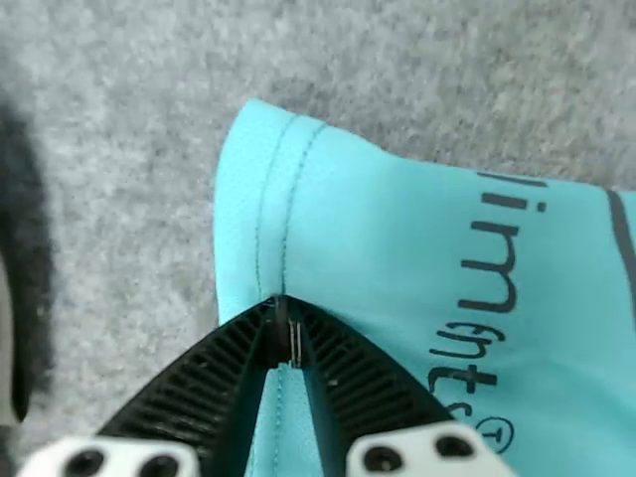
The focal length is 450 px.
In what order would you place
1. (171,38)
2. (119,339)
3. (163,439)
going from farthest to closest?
(119,339) > (171,38) > (163,439)

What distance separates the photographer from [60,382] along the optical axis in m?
0.131

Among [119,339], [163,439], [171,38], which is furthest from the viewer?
[119,339]

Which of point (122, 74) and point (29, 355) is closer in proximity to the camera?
point (122, 74)

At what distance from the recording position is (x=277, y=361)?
0.117 m

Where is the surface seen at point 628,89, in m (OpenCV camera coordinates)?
(0.076, -0.034, 0.107)

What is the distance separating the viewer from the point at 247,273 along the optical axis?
11.8cm

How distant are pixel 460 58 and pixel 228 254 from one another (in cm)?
7.3

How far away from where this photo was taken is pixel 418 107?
0.108 metres

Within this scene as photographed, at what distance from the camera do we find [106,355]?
12.7 cm

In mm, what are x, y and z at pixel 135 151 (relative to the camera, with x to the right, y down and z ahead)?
(-41, -20, 110)

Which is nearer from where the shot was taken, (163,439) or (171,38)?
(163,439)

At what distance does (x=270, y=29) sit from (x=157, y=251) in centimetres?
6.1

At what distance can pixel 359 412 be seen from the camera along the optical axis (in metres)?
0.086

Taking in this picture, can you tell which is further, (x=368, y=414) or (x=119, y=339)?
(x=119, y=339)

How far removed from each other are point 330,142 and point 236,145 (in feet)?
0.074

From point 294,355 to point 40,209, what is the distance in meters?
0.076

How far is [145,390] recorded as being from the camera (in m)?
0.091

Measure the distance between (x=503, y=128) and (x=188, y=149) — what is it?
0.076 metres

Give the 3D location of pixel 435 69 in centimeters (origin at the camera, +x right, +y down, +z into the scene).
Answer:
(3.0, -3.8, 10.5)

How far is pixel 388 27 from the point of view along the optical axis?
102 millimetres

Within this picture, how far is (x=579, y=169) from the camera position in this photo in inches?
4.43
